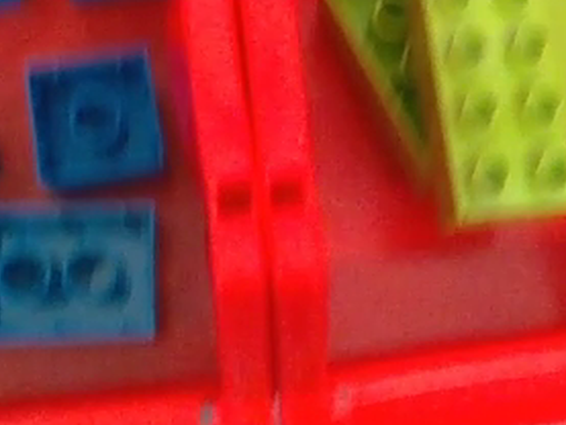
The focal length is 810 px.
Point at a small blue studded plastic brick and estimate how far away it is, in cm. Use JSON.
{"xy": [97, 129], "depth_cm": 20.9}
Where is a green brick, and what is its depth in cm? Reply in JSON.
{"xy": [491, 82], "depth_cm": 19.7}
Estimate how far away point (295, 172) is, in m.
0.149
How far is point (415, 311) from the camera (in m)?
0.224
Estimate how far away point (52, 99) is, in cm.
20.9
